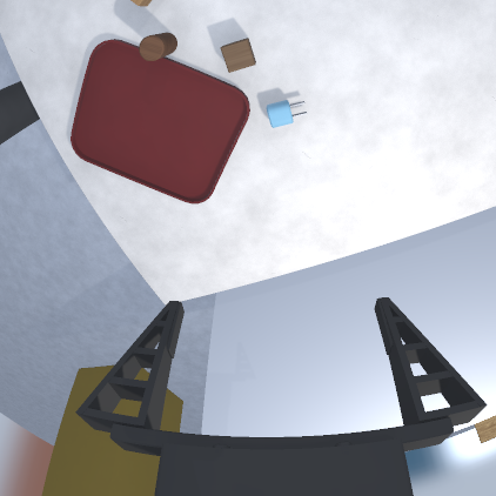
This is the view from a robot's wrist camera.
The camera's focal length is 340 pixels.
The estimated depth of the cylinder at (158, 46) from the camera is two hundred seventy-six millimetres.
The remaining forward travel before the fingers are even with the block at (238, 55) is two hundred sixty millimetres.
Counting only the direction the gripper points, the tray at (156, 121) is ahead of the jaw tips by two hundred eighty-three millimetres.
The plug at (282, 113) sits two hundred sixty-six millimetres from the gripper's fingertips.
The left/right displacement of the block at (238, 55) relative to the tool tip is thirty-nine millimetres left.
